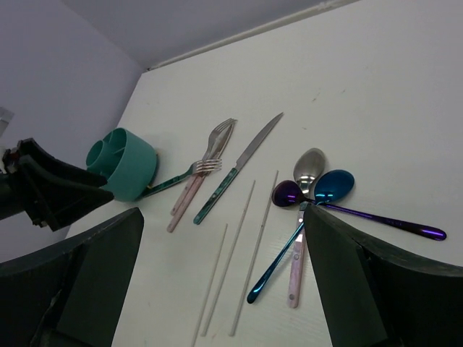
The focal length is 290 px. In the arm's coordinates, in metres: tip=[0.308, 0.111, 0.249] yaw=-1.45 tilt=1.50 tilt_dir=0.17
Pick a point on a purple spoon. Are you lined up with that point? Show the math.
Purple spoon: at (286, 194)
Going straight down, the gripper lands at: (354, 291)
Gap right in the picture ≈ -0.050 m
Gap up in the picture ≈ 0.124 m
Picture right, in the arm's axes = (cos(yaw), sin(yaw)) = (cos(-1.45), sin(-1.45)) = (0.121, -0.993)
Picture up, in the arm's axes = (-sin(yaw), cos(yaw)) = (0.993, 0.121)
Move = gap right × picture right + gap up × picture up = -0.050 × (0.121, -0.993) + 0.124 × (0.993, 0.121) = (0.117, 0.065) m
Goal = tip + move = (0.308, 0.111) + (0.117, 0.065) = (0.425, 0.176) m
Length of the move = √(0.117² + 0.065²) = 0.134 m
Lined up (within 0.02 m)? 0.134 ≥ 0.02, so no
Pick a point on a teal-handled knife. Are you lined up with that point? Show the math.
Teal-handled knife: at (262, 134)
Going straight down, the gripper lands at: (354, 291)
Gap right in the picture ≈ -0.081 m
Gap up in the picture ≈ 0.255 m
Picture right, in the arm's axes = (cos(yaw), sin(yaw)) = (cos(-1.45), sin(-1.45)) = (0.121, -0.993)
Picture up, in the arm's axes = (-sin(yaw), cos(yaw)) = (0.993, 0.121)
Move = gap right × picture right + gap up × picture up = -0.081 × (0.121, -0.993) + 0.255 × (0.993, 0.121) = (0.243, 0.111) m
Goal = tip + move = (0.308, 0.111) + (0.243, 0.111) = (0.551, 0.222) m
Length of the move = √(0.243² + 0.111²) = 0.267 m
Lined up (within 0.02 m)? 0.267 ≥ 0.02, so no
